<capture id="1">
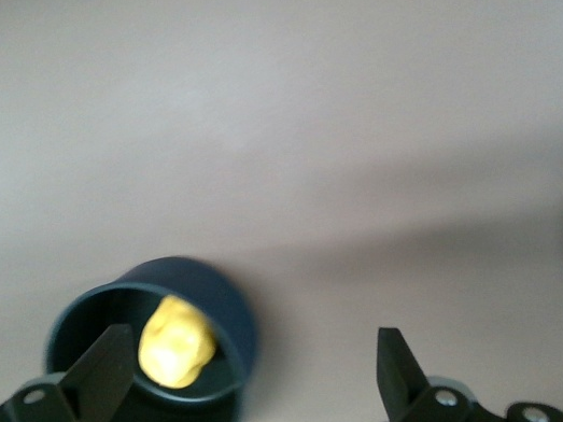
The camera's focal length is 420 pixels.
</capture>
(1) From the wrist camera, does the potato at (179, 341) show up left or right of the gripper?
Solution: My answer: left.
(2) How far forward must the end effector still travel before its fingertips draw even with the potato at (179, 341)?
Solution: Around 18 cm to go.
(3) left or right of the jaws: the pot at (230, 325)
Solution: I'm going with left.
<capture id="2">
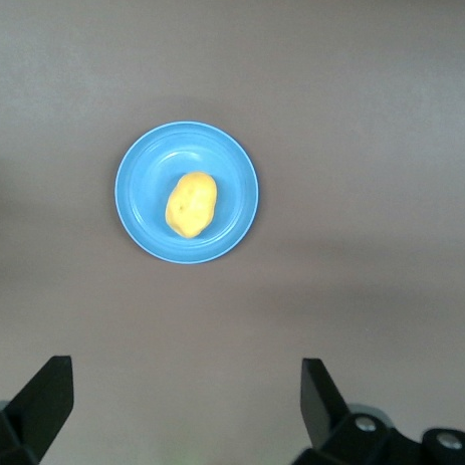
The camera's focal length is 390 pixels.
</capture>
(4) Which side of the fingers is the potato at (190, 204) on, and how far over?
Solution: Close to 2 cm to the left.
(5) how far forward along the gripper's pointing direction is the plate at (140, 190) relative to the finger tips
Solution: Still 40 cm.
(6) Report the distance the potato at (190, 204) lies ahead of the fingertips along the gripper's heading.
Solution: Something like 36 cm.
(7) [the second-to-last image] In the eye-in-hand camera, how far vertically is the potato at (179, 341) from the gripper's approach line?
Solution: That's 9 cm down, gripper frame.
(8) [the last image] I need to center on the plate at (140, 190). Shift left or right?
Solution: My answer: left.
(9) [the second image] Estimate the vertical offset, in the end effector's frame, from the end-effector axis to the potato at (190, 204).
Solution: A correction of 5 cm up.
